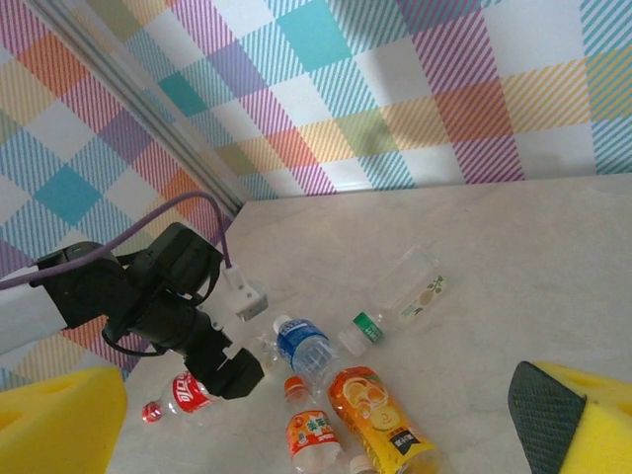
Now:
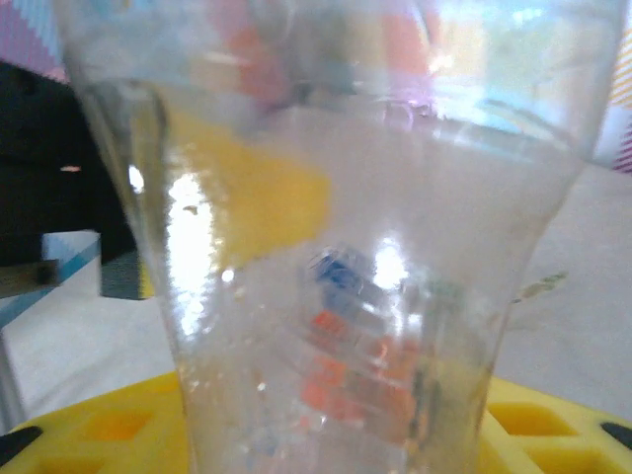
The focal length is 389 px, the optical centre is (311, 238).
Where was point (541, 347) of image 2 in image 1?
[448, 336]
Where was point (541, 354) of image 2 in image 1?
[449, 341]
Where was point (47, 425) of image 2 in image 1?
on the gripper
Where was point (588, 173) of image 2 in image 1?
[449, 193]
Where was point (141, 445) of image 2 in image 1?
on the gripper
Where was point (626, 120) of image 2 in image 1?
[451, 151]
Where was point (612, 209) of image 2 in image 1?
[471, 214]
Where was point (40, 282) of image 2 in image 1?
moved
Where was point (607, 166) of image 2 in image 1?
[461, 182]
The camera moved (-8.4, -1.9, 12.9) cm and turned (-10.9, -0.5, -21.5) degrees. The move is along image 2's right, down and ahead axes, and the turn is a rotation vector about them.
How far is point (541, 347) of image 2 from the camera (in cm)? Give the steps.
In image 1: (448, 336)
Lens distortion: small
Corrected for the turn = (448, 336) rotated by (10.9, 0.5, 21.5) degrees = (416, 304)
Shift in x = 416 − 541 = -125 px
Pixels from centre = 416 − 311 = 105 px
Depth = (focal length × move right − pixels from centre × move ahead) ÷ shift = (389 × (-8.4) − 105 × 12.9) ÷ (-125) = (-3267.6 − 1354.5) ÷ (-125) = -4622.1 ÷ (-125) = 37.0 cm
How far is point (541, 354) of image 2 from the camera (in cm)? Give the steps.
In image 1: (449, 341)
Lens distortion: small
Corrected for the turn = (449, 341) rotated by (10.9, 0.5, 21.5) degrees = (415, 308)
Shift in x = 415 − 541 = -126 px
Pixels from centre = 415 − 311 = 104 px
Depth = (focal length × move right − pixels from centre × move ahead) ÷ shift = (389 × (-8.4) − 104 × 12.9) ÷ (-126) = (-3267.6 − 1341.6) ÷ (-126) = -4609.2 ÷ (-126) = 36.6 cm
